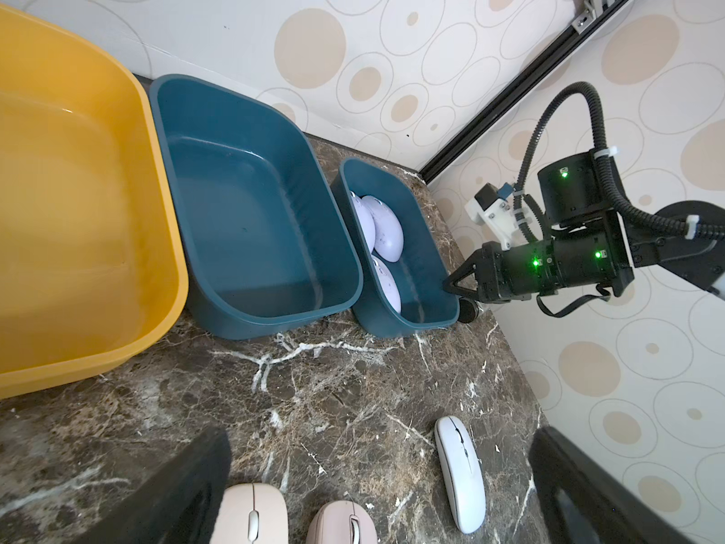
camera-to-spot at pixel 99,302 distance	22 centimetres
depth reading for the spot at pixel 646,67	50 centimetres
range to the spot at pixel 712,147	46 centimetres
